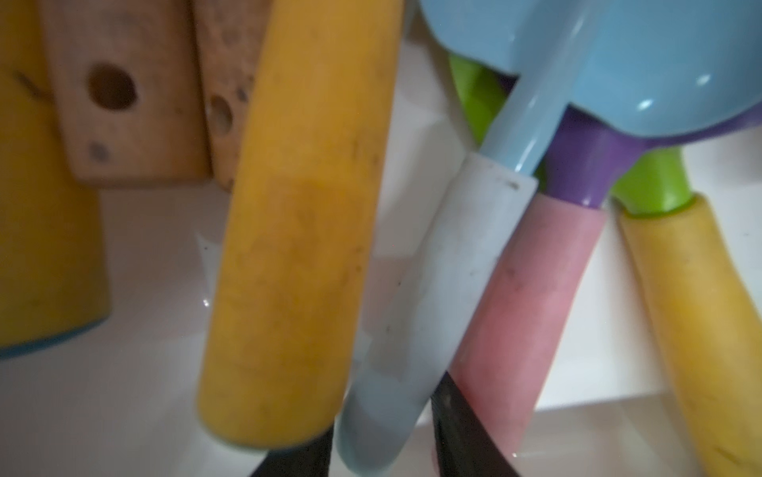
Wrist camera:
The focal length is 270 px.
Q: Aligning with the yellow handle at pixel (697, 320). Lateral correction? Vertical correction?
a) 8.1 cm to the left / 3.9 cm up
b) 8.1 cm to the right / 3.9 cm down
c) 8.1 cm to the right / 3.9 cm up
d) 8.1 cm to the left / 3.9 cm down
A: c)
